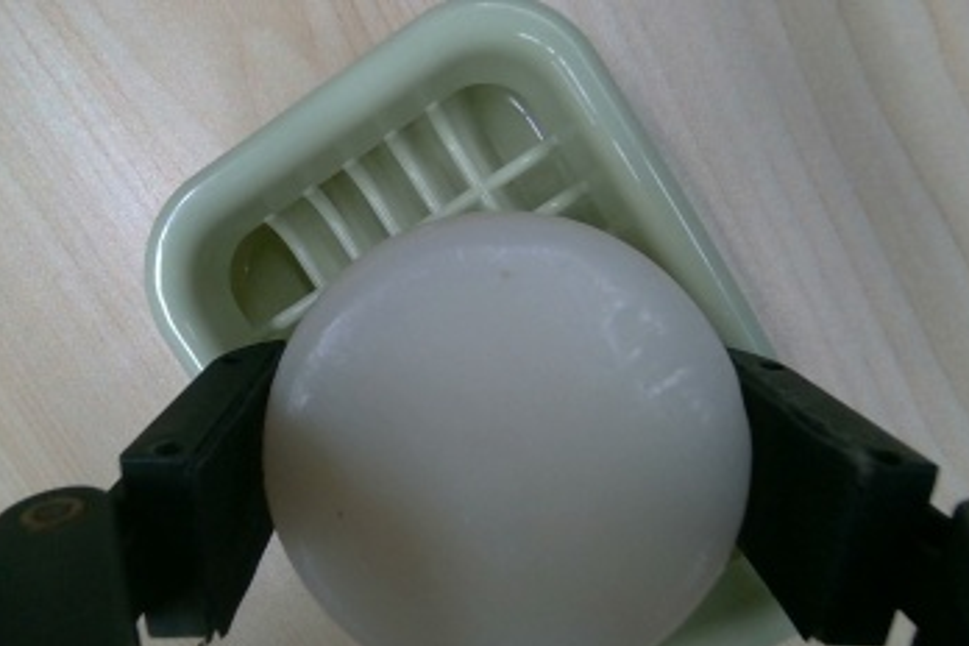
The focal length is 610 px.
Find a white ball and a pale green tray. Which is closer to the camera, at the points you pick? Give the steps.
White ball: at (508, 446), depth ≈ 7.0 cm
Pale green tray: at (474, 121), depth ≈ 10.7 cm
Depths: 7.0 < 10.7
Closer: white ball
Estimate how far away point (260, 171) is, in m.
0.095
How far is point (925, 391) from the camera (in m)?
0.126
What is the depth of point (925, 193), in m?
0.120
